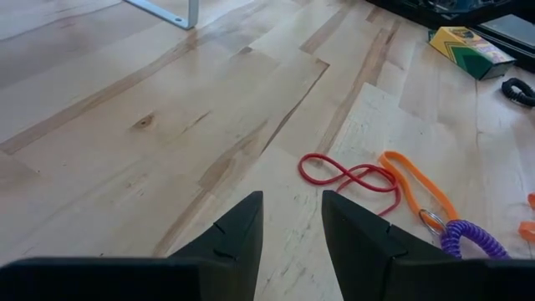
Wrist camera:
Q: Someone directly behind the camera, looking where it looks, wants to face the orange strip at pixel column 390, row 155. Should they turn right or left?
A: right
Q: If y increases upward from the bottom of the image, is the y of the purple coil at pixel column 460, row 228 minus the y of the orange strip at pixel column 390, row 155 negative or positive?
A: negative
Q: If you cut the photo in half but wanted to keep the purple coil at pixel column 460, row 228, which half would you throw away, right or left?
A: left
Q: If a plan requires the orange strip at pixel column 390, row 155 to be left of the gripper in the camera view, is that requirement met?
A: no
